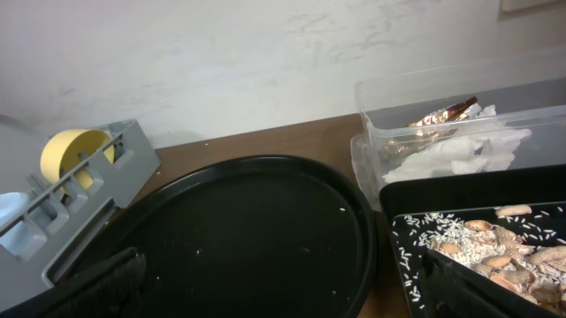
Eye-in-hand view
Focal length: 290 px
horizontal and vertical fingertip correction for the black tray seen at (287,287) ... 0.6 cm right, then 15.8 cm down
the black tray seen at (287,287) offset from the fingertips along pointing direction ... 12.9 cm
